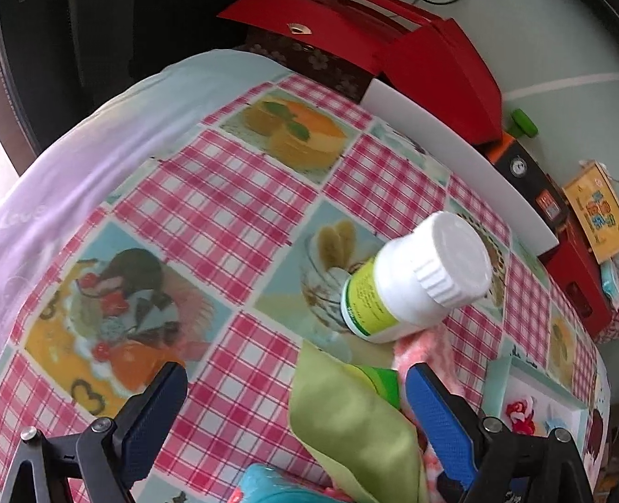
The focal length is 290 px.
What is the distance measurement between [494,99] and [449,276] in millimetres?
468

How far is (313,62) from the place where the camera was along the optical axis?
0.475 meters

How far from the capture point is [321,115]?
11.90 inches

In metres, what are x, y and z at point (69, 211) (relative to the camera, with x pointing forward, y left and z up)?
(0.162, 0.184, 0.038)

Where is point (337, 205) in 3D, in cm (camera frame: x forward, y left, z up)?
(24.9, -2.5, 4.0)

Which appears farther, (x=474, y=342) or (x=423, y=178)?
(x=423, y=178)

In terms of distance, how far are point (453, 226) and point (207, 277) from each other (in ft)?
0.509

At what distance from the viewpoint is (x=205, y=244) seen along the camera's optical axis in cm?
19.2

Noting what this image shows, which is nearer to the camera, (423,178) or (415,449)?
(415,449)

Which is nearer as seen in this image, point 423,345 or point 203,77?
point 423,345

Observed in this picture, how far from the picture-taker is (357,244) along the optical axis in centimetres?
23.9

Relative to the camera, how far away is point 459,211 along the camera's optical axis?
309 mm

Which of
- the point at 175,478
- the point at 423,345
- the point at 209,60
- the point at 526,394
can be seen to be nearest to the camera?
the point at 175,478

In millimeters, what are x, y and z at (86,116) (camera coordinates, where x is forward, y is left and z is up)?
(389, 430, 289)

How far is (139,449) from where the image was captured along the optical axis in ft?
0.187

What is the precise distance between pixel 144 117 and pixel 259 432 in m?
0.293

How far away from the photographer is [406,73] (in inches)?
13.22

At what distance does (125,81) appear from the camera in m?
0.475

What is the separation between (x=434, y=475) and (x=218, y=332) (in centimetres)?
17.1

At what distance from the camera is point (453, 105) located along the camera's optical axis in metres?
0.331

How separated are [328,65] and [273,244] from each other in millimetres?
449

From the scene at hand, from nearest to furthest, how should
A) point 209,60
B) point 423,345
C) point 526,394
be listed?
1. point 423,345
2. point 526,394
3. point 209,60

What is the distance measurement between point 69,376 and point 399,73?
1.611 ft
